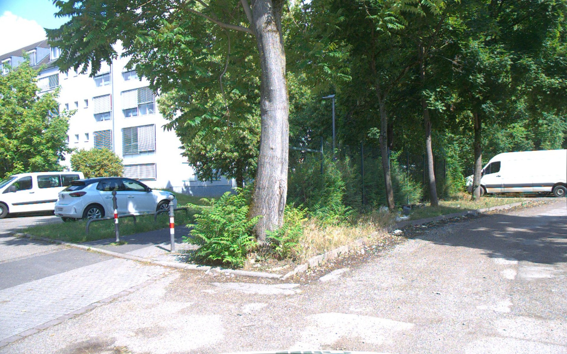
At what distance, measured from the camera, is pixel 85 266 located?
26.9 ft

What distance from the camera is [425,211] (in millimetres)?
15452

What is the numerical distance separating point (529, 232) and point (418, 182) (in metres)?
8.38

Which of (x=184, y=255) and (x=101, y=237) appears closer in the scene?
(x=184, y=255)

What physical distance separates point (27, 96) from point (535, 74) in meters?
27.2

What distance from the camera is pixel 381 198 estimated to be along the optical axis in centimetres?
1557

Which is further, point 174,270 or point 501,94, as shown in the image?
point 501,94

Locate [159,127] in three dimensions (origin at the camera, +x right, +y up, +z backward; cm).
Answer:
(-1061, 370, -3945)

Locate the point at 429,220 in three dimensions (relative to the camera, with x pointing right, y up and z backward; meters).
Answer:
(4.18, -1.31, -14.09)

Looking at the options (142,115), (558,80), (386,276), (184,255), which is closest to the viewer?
(386,276)

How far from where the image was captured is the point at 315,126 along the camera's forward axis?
78.3 feet

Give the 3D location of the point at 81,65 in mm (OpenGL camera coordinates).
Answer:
(-3993, 1994, -9203)

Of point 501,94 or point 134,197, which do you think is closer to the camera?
point 134,197

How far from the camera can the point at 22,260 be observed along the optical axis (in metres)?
8.73

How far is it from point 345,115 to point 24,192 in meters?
14.5

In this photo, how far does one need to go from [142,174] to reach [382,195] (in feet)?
97.5

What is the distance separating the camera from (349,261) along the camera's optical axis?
813 centimetres

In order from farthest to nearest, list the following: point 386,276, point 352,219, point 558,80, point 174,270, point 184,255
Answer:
point 558,80 → point 352,219 → point 184,255 → point 174,270 → point 386,276

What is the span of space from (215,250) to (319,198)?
11.9 feet

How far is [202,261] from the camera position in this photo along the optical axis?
804 cm

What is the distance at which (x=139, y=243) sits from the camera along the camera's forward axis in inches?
413

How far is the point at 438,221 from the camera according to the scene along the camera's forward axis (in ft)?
46.8

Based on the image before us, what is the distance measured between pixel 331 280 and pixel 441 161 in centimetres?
2135
